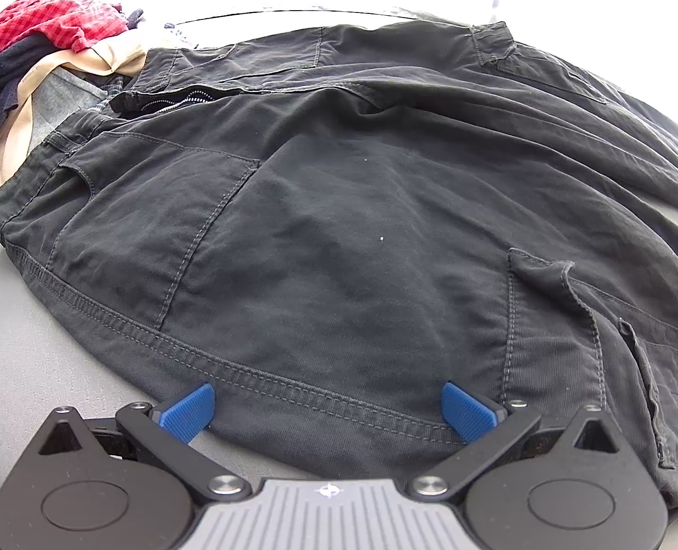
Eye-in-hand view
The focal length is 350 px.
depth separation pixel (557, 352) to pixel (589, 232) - 5 cm
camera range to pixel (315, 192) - 19 cm
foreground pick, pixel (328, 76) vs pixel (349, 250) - pixel (349, 250)
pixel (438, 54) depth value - 30 cm
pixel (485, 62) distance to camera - 28 cm
